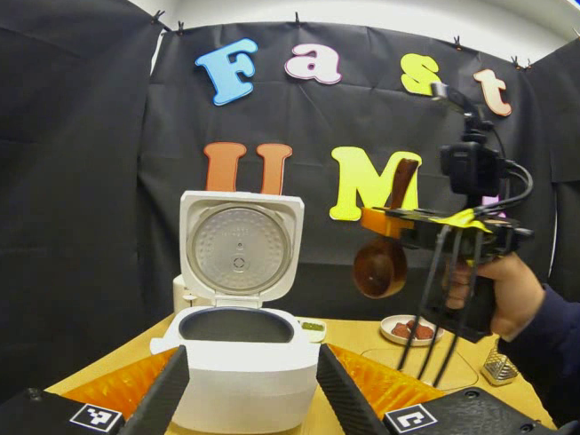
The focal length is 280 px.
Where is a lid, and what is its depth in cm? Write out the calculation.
Location: (239, 227)
Opposite edges: (179, 247), (298, 251)
Span in pixels = √((298 - 179)² + (251 - 247)²) = 119 px
Real span ≈ 22.3 cm
Depth = focal length · real span / span in pixels = 280 · 22.3 / 119 = 52.5 cm
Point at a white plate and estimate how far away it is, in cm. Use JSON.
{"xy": [393, 320], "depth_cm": 73.6}
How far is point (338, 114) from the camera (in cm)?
92.2
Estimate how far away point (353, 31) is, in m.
0.861
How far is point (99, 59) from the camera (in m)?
0.685
